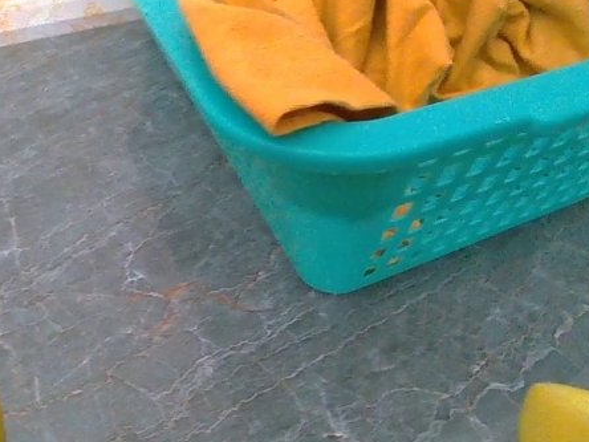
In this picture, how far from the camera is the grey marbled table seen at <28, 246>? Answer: 225 mm
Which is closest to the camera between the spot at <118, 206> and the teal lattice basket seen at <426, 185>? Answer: the teal lattice basket seen at <426, 185>
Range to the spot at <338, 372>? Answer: 185 mm
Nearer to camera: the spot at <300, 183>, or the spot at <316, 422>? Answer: the spot at <300, 183>
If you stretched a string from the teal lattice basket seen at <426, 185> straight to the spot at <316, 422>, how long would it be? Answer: 86 mm
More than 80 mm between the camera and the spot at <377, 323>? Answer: yes
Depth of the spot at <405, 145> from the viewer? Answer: 107 mm
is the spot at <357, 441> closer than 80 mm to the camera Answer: no
